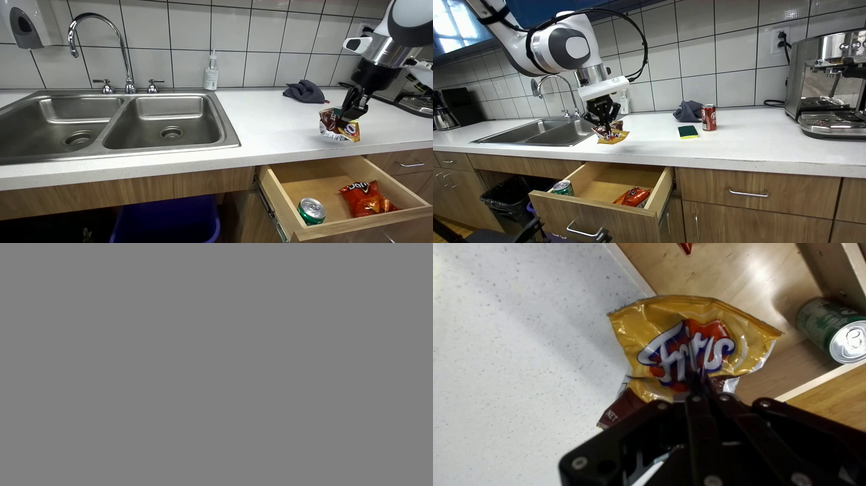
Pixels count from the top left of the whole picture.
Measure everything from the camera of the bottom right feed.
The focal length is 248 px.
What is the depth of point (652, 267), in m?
0.369
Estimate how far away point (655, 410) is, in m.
0.116
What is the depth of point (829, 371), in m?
0.327
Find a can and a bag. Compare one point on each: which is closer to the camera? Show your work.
Can: pixel (832, 327), depth ≈ 30.4 cm
Bag: pixel (663, 351), depth ≈ 16.7 cm
Depths: 16.7 < 30.4
Closer to the camera: bag
